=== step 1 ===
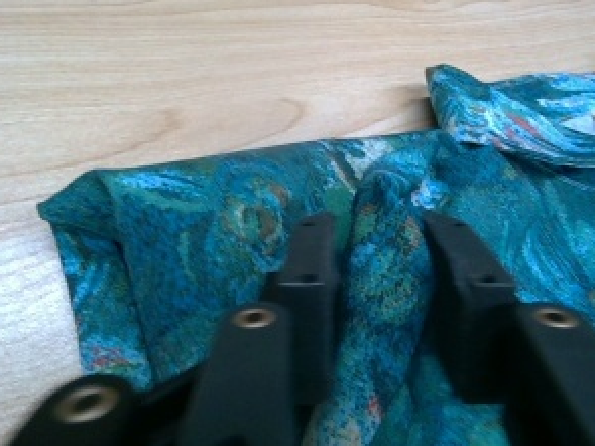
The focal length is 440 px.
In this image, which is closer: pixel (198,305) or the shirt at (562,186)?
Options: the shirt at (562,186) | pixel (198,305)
pixel (198,305)
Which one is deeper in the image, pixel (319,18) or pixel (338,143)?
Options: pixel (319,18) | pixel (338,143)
pixel (319,18)
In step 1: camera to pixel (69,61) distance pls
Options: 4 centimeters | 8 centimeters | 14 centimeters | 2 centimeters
14 centimeters
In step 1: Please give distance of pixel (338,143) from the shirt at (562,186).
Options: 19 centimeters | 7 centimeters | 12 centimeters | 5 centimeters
7 centimeters
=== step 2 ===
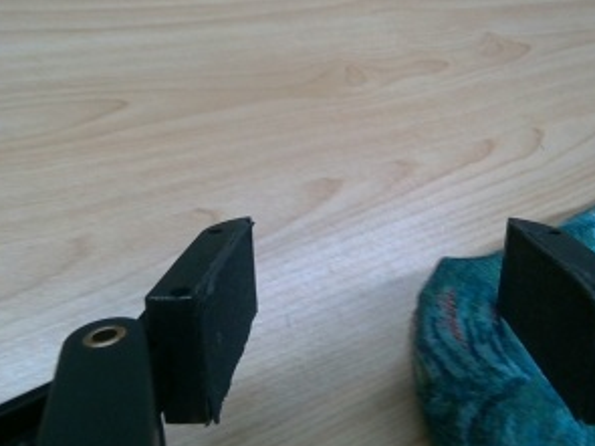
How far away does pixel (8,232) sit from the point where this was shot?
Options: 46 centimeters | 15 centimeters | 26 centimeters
15 centimeters
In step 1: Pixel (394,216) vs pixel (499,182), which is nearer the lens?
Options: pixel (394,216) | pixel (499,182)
pixel (394,216)
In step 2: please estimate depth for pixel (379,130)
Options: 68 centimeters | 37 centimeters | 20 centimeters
20 centimeters
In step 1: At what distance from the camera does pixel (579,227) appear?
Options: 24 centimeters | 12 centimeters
12 centimeters
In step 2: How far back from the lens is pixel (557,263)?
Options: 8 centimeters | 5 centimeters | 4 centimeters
8 centimeters
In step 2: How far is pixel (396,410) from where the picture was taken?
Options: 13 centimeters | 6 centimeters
13 centimeters
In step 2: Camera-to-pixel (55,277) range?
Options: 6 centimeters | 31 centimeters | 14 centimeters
14 centimeters
